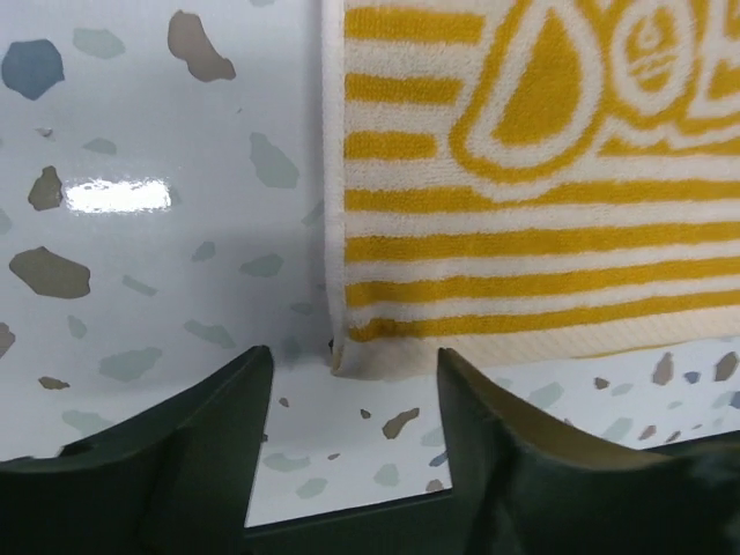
How far is it, along the gripper's heading, from the fingertips to the towel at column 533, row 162? A rough figure will do.

4 cm

How much lateral travel brings the tool tip in line with the towel? A rough figure will do.

6 cm to the right

